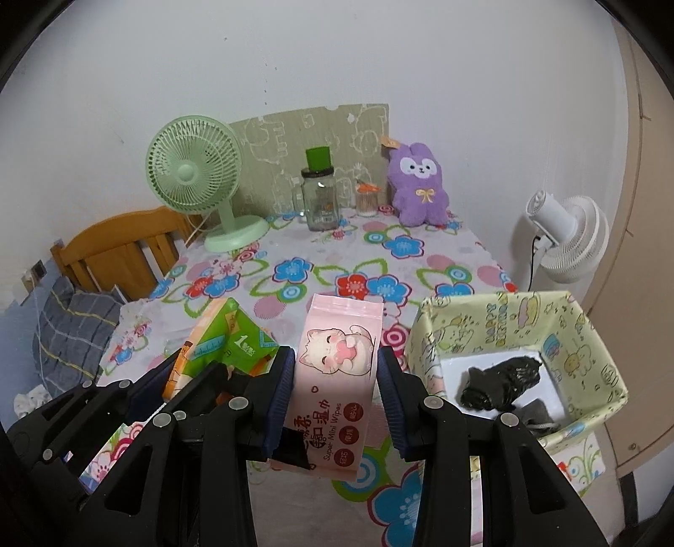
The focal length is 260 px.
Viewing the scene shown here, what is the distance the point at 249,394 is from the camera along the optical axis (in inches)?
3.25

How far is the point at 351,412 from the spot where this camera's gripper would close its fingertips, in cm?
3.1

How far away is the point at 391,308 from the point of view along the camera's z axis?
362 millimetres

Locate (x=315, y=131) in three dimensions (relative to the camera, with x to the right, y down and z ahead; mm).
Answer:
(-49, -392, 560)

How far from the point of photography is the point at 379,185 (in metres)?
0.649

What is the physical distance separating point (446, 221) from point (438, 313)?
1.325 ft

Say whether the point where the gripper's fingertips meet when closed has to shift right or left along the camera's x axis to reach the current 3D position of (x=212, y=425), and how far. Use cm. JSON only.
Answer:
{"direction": "left", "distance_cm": 3.8}

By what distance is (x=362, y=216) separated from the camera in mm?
621

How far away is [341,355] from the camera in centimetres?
11.9

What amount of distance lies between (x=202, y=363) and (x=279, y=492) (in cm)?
16.2

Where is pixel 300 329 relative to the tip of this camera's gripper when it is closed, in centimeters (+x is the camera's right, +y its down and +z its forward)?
(-4.8, 1.9, 21.9)

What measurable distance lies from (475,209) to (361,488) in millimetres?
760

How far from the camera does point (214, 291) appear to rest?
440 millimetres

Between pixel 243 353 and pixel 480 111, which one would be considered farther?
pixel 480 111

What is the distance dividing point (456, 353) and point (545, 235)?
23.39 inches

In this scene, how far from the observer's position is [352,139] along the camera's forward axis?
57.3cm

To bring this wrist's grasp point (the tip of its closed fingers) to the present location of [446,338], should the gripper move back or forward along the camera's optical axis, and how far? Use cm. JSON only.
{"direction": "forward", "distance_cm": 11.6}

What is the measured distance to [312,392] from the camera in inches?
4.35

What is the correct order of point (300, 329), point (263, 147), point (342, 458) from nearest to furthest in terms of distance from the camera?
point (342, 458) → point (300, 329) → point (263, 147)

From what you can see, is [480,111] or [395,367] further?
[480,111]

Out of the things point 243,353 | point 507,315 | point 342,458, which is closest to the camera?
point 342,458

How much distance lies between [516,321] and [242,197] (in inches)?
27.26

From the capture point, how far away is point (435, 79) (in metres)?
0.455

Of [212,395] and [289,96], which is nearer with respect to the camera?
[212,395]

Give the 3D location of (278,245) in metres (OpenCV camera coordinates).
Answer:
(-0.122, -0.093, 0.546)

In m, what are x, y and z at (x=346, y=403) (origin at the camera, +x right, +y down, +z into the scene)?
(0.005, 0.051, 0.107)

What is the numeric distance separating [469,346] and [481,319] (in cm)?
4.0
